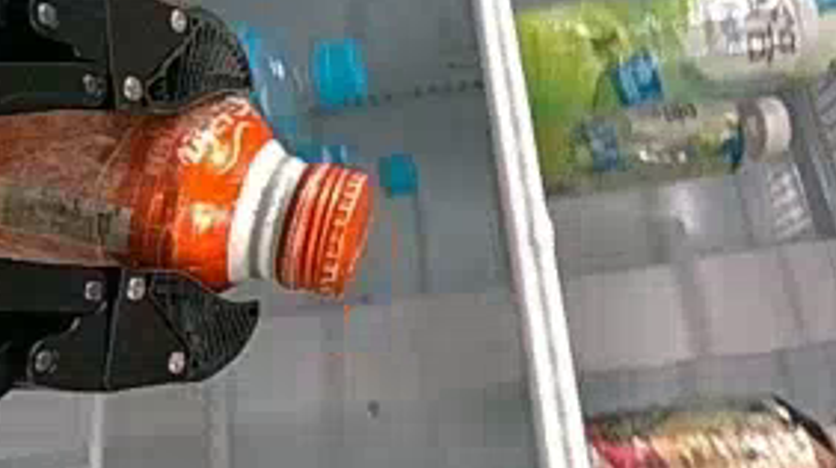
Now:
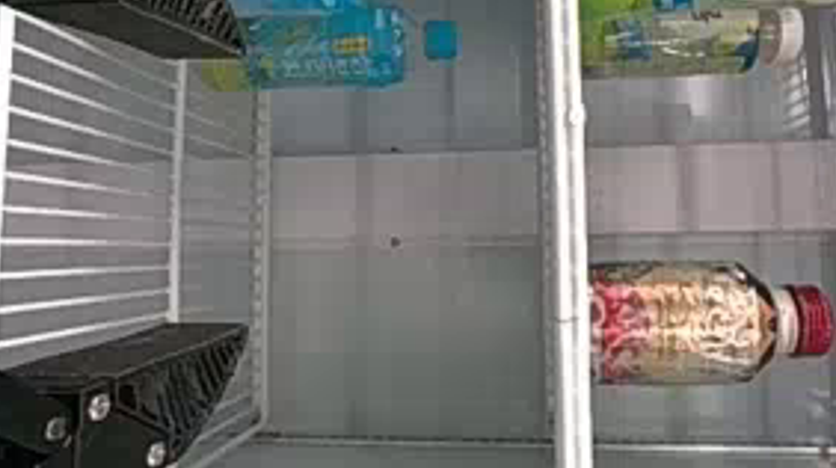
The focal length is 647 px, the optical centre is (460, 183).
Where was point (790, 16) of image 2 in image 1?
[771, 107]
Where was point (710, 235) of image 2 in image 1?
[729, 361]
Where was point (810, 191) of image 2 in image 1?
[831, 297]
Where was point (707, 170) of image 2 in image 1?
[711, 286]
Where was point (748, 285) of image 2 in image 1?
[794, 425]
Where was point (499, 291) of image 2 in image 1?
[497, 455]
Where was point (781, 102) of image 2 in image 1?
[776, 205]
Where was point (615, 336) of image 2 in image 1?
out of view
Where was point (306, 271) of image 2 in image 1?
[271, 454]
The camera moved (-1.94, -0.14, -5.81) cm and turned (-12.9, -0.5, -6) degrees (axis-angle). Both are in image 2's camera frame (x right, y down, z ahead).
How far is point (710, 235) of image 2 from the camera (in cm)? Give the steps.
In image 1: (729, 361)
Lens distortion: small
With the camera's turn undone = (729, 361) rotated by (12.9, 0.5, 6) degrees = (713, 238)
Disparity in x = 713 - 710 = 3 px, too small to triangulate
Estimated depth ≈ 60.3 cm
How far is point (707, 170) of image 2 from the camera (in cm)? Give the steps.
In image 1: (711, 286)
Lens distortion: small
With the camera's turn undone = (711, 286) rotated by (12.9, 0.5, 6) degrees = (709, 165)
Disparity in y = 165 - 170 = -5 px, too small to triangulate
Estimated depth ≈ 60.4 cm
